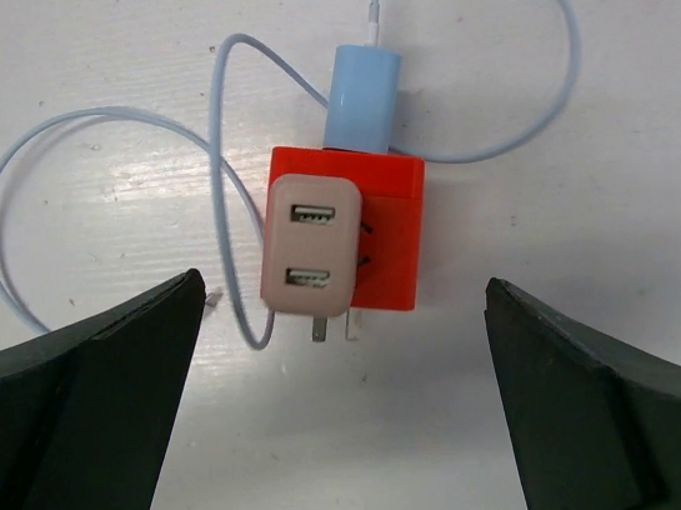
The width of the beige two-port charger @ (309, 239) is 2.7 centimetres.
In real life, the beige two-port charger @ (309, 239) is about 4.0 centimetres long.
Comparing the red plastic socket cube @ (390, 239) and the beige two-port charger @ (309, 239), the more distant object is the red plastic socket cube.
